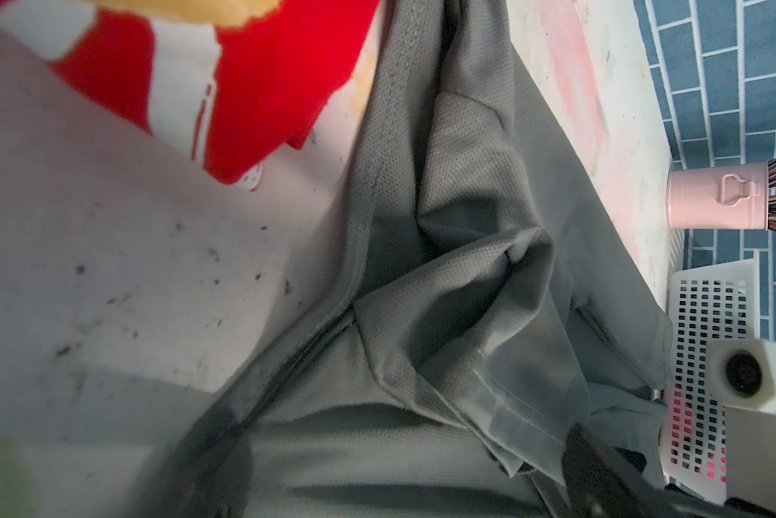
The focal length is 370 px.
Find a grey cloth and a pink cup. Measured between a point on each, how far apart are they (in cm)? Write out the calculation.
Grey cloth: at (497, 262), depth ≈ 13.3 cm
Pink cup: at (719, 198), depth ≈ 55.1 cm
Difference across the image ≈ 43.7 cm
Depth difference = 55.1 - 13.3 = 41.8 cm
Total distance = sqrt(difference across the image^2 + depth difference^2) = sqrt(43.7^2 + 41.8^2) = 60.5 cm
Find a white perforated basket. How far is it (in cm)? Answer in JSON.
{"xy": [712, 306], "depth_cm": 54.1}
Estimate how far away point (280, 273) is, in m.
0.106
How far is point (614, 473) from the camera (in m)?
0.073
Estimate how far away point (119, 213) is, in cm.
7.9
